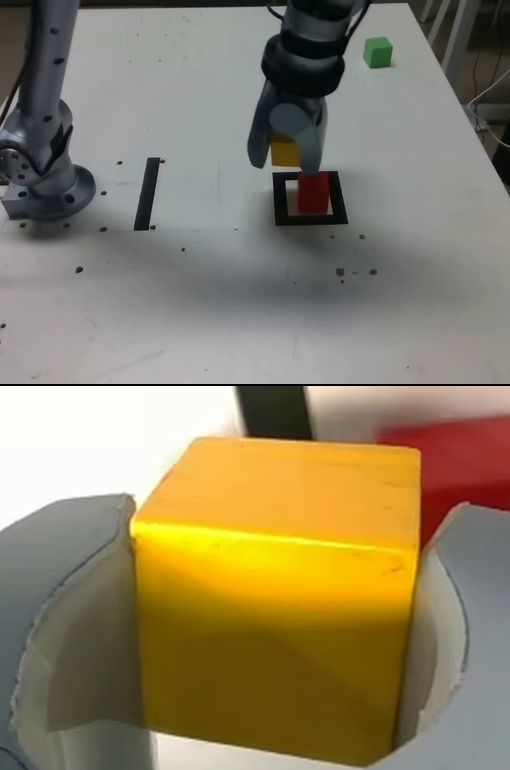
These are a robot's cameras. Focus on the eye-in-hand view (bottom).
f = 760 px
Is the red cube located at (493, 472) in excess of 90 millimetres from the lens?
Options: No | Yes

Yes

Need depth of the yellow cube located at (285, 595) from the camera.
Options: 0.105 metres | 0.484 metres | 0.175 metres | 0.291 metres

0.105 metres

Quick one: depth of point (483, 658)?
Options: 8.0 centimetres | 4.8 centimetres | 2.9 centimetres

8.0 centimetres

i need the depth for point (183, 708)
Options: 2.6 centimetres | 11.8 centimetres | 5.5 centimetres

11.8 centimetres

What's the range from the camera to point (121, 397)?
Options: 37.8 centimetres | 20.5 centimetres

20.5 centimetres

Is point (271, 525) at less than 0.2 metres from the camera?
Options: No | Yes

Yes

